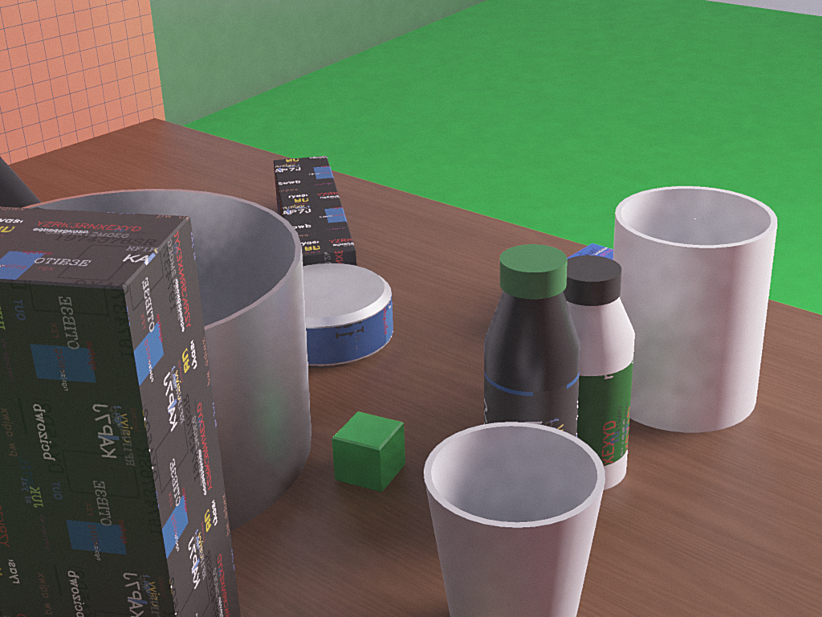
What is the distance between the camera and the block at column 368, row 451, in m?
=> 0.599
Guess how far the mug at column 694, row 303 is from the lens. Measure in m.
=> 0.613
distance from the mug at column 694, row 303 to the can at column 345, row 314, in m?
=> 0.211
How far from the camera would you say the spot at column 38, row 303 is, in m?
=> 0.373
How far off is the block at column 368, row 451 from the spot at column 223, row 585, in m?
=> 0.142
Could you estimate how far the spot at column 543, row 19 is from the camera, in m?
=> 5.079
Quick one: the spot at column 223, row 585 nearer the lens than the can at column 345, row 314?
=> Yes
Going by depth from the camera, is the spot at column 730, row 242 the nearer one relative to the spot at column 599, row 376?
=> No
